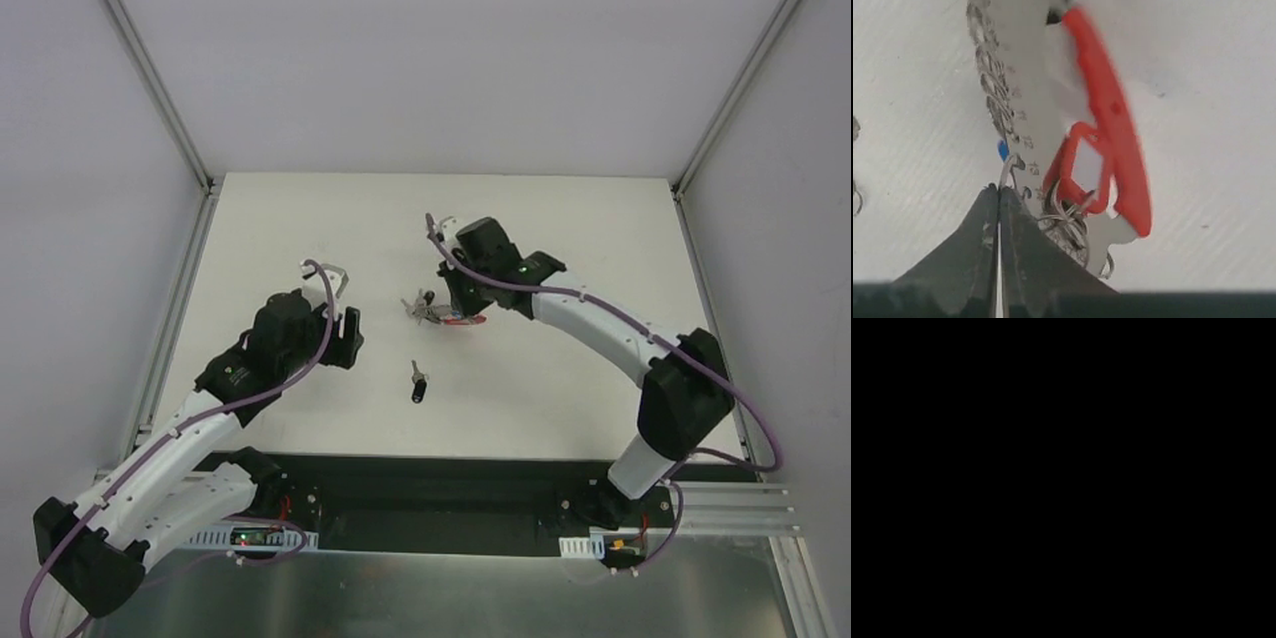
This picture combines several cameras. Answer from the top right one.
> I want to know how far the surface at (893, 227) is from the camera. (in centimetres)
Seen from the camera, the surface at (893, 227) lies at a depth of 26.4 centimetres.
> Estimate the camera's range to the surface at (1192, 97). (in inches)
The surface at (1192, 97) lies at roughly 10.3 inches from the camera.
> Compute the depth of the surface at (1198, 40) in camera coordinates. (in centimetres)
In this image, the depth of the surface at (1198, 40) is roughly 25.5 centimetres.
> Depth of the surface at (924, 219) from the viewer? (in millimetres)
Looking through the camera, the surface at (924, 219) is about 264 millimetres away.
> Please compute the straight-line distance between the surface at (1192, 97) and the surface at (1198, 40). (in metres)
The real-world distance between the surface at (1192, 97) and the surface at (1198, 40) is approximately 0.029 metres.
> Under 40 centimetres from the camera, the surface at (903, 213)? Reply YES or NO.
YES
